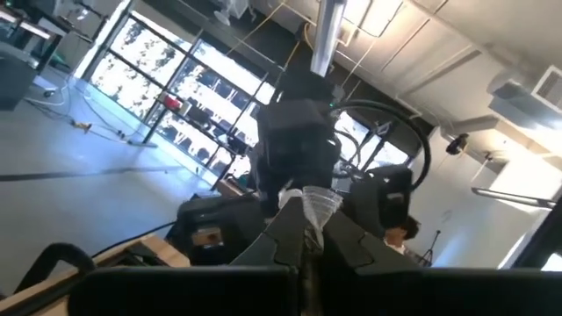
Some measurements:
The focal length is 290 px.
pixel (223, 79)–pixel (234, 67) distance (m) = 0.28
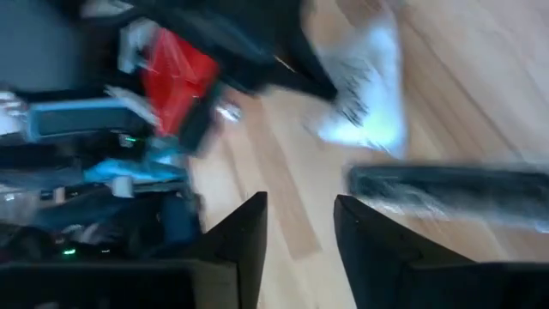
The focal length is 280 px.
pixel (201, 211)–pixel (184, 219) distance (m) = 0.95
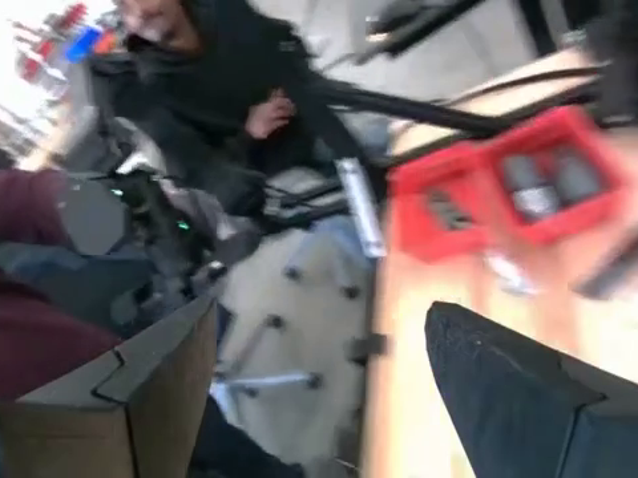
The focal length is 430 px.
pixel (335, 344)–pixel (581, 373) distance (m) = 1.63
